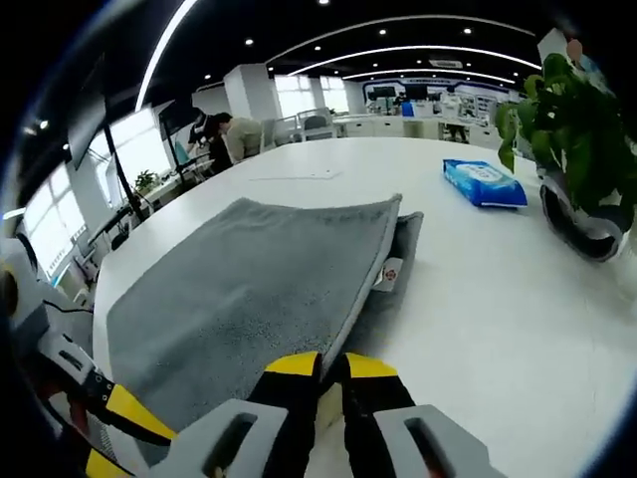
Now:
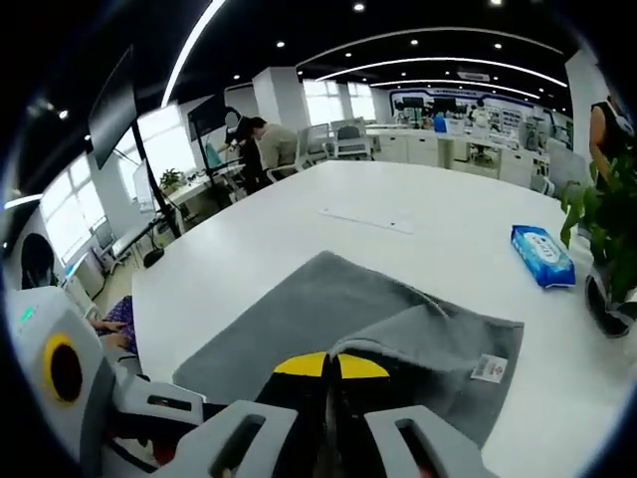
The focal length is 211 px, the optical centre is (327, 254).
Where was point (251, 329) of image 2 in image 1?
[166, 263]
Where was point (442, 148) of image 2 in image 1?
[409, 131]
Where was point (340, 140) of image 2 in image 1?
[307, 130]
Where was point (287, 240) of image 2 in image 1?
[220, 202]
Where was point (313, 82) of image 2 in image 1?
[284, 77]
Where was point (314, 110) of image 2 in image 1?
[285, 104]
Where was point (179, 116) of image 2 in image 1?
[153, 118]
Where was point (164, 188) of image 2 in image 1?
[139, 189]
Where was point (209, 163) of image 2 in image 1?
[179, 160]
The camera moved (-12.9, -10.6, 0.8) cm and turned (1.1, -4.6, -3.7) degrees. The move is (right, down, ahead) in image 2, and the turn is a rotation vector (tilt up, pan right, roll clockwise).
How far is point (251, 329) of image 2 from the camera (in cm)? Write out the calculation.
Same point in image 1: (166, 263)
Lens distortion: too large to triangulate
Estimated depth: about 28.1 cm
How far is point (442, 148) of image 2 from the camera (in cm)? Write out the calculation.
Same point in image 1: (409, 131)
Lens distortion: too large to triangulate
Estimated depth: about 203.8 cm
